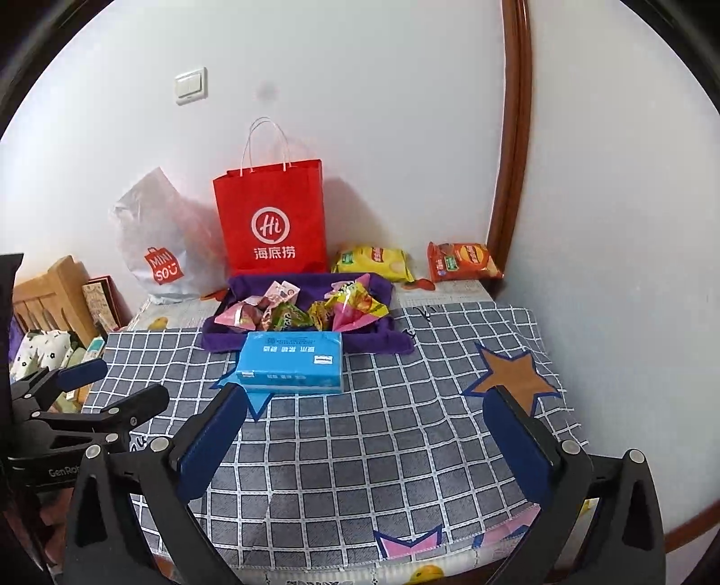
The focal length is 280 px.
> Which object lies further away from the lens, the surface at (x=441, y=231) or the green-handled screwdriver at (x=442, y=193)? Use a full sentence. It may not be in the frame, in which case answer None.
None
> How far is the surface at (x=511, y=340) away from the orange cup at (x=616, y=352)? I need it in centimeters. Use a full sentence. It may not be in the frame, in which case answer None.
None
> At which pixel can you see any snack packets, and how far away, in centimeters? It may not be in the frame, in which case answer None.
(x=315, y=311), 48.2 cm
